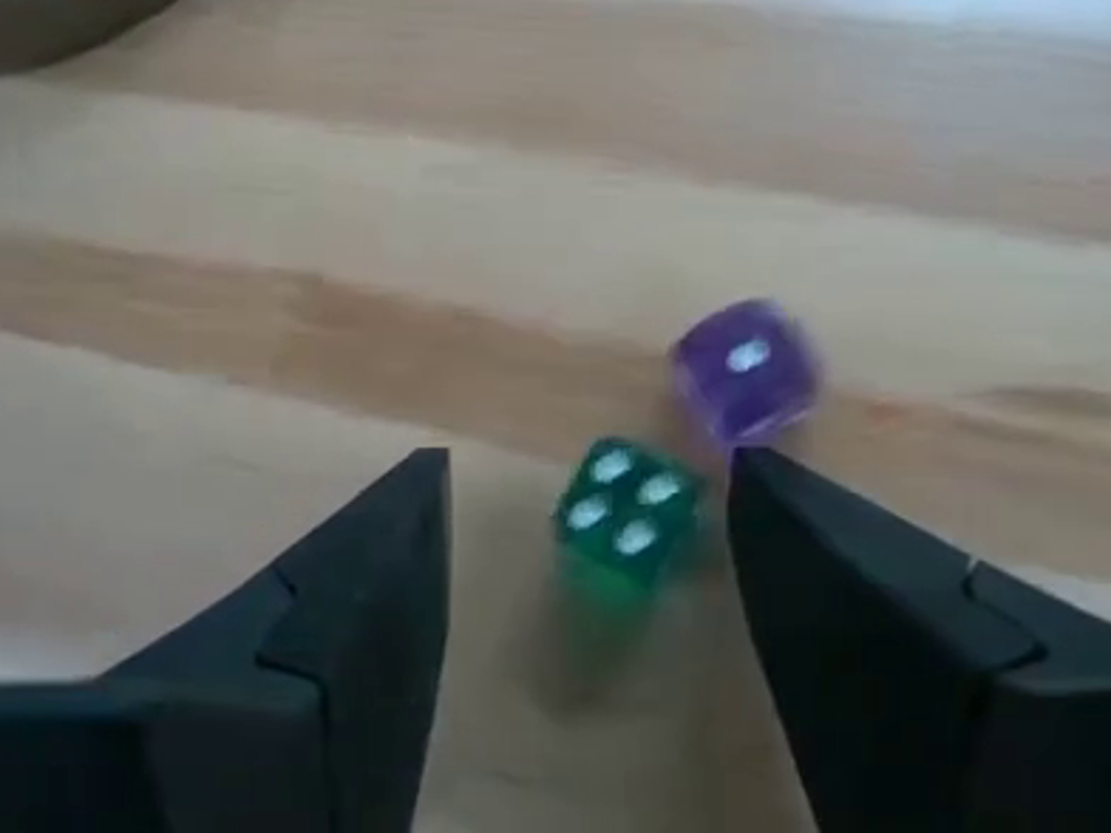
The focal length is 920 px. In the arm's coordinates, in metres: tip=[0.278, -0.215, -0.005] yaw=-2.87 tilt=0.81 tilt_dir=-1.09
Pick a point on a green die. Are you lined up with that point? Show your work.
Green die: pixel (627, 511)
Spot straight below the gripper: (605, 477)
Gap right in the image ≈ 0.003 m
Gap up in the image ≈ -0.005 m
Image right, in the arm's axes = (cos(yaw), sin(yaw)) = (cos(-2.87), sin(-2.87)) = (-0.963, -0.268)
Image up, in the arm's axes = (-sin(yaw), cos(yaw)) = (0.268, -0.963)
Move = gap right × image right + gap up × image up = 0.003 × (-0.963, -0.268) + (-0.005) × (0.268, -0.963) = (-0.004, 0.004) m
Target = tip + move = (0.278, -0.215) + (-0.004, 0.004) = (0.274, -0.211) m
Length of the move = √((-0.004)² + 0.004²) = 0.006 m
Lined up (within 0.02 m)? 0.006 < 0.02, so yes
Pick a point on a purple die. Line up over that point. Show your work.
Purple die: pixel (746, 369)
Spot straight below the gripper: (605, 477)
Gap right in the image ≈ 0.018 m
Gap up in the image ≈ 0.012 m
Image right, in the arm's axes = (cos(yaw), sin(yaw)) = (cos(-2.87), sin(-2.87)) = (-0.963, -0.268)
Image up, in the arm's axes = (-sin(yaw), cos(yaw)) = (0.268, -0.963)
Move = gap right × image right + gap up × image up = 0.018 × (-0.963, -0.268) + 0.012 × (0.268, -0.963) = (-0.014, -0.016) m
Target = tip + move = (0.278, -0.215) + (-0.014, -0.016) = (0.264, -0.231) m
Length of the move = √((-0.014)² + (-0.016)²) = 0.021 m
Lined up before moving (within 0.02 m)? 0.021 ≥ 0.02, so no
